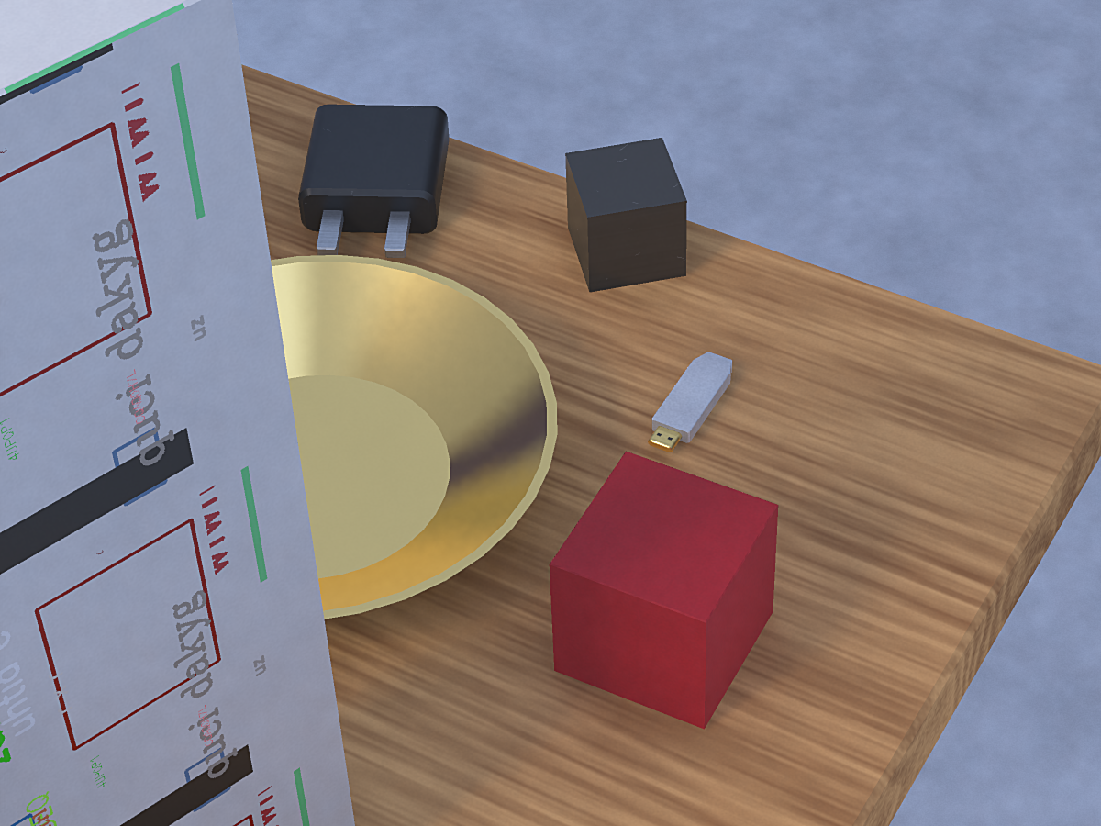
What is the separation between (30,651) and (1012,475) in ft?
1.10

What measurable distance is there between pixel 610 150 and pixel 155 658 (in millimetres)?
312

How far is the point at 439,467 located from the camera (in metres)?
0.75

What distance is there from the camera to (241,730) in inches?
23.03

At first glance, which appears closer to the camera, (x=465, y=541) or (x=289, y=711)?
(x=289, y=711)

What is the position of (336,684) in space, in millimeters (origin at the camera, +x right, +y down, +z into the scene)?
(-60, 75, 702)

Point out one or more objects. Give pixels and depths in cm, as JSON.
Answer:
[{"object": "cube", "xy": [626, 214], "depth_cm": 78.9}]

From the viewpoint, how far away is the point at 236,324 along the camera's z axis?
50.6cm

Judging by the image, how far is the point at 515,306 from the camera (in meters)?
0.81

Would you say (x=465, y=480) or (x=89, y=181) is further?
(x=465, y=480)

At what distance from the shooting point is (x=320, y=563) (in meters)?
0.73

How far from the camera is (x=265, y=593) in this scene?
562 mm

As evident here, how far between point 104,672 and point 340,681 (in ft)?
0.55

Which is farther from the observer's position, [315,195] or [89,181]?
[315,195]

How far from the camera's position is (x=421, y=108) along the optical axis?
847 mm

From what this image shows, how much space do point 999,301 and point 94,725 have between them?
1.51 metres

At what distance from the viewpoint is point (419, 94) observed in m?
2.18

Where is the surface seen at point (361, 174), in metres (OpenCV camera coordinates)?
(-0.062, -0.078, 0.824)
